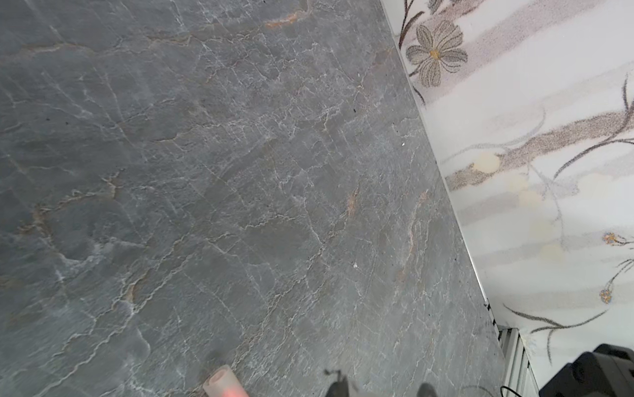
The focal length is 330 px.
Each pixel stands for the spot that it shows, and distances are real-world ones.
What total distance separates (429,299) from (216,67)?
0.319 metres

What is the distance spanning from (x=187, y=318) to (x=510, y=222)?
54.4 cm

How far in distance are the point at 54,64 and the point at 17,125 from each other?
35 mm

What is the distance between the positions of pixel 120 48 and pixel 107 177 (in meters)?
0.074

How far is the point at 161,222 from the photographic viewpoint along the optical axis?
0.674 feet

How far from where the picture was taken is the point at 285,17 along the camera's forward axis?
331mm

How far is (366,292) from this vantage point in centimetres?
30.7

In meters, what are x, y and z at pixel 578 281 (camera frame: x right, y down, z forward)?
(0.455, 0.135, 0.494)

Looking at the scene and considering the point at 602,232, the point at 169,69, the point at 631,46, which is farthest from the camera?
the point at 602,232

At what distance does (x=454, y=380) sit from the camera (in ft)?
1.247

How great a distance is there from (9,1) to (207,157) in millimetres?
104

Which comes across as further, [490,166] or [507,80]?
[490,166]

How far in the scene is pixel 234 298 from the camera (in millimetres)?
221

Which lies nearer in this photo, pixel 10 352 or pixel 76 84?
pixel 10 352

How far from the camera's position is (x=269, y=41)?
0.307 m

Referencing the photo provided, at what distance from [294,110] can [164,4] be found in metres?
0.111

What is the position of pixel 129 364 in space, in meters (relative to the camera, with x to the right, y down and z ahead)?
(-0.087, 0.075, 0.177)

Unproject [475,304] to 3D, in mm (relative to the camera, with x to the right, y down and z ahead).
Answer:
(250, 157, 477)

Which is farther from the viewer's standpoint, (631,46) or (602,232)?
(602,232)

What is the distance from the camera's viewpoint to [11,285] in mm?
160

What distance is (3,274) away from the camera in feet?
0.526

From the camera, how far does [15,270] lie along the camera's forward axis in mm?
163

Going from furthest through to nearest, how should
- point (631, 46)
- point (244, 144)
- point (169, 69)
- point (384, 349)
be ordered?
point (631, 46)
point (384, 349)
point (244, 144)
point (169, 69)
